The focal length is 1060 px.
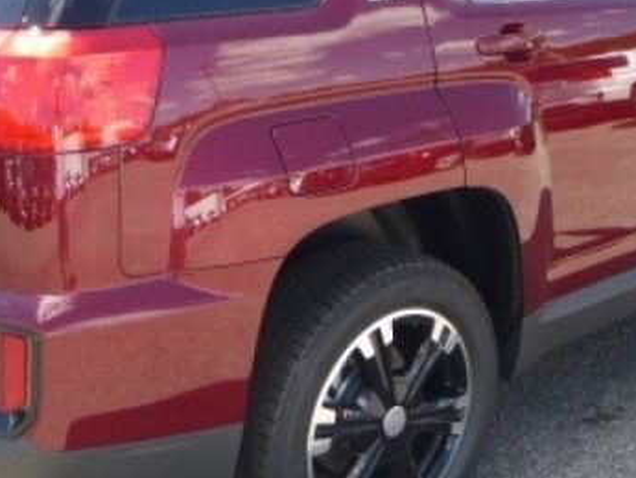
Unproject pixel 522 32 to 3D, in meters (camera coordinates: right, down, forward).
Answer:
(0.54, -0.55, 2.77)

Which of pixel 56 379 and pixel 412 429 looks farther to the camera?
pixel 412 429

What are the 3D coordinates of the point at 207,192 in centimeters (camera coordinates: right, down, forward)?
(-22, -10, 217)

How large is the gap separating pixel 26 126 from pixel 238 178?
437 millimetres

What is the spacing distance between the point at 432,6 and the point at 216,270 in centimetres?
88

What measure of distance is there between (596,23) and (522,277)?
756 mm

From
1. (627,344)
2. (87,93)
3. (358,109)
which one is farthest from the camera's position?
(627,344)

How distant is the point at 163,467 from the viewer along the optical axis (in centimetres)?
231

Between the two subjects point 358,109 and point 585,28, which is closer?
point 358,109

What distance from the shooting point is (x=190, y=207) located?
7.08 ft

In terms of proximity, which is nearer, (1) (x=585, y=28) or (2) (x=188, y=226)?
(2) (x=188, y=226)

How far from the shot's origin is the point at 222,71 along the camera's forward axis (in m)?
2.17

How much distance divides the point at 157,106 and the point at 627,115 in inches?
62.5

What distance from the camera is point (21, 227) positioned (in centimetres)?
207

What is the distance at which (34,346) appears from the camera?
2091 millimetres

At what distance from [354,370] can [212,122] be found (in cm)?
77

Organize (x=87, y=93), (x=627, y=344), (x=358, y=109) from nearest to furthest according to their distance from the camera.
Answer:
(x=87, y=93)
(x=358, y=109)
(x=627, y=344)

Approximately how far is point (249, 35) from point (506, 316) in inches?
47.7

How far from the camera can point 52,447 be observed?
7.12ft

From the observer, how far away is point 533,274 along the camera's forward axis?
296cm

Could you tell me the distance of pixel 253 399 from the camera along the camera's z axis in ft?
8.04

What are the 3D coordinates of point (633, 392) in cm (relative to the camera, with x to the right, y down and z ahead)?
(106, 51, 361)

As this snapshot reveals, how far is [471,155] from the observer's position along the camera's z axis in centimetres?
263
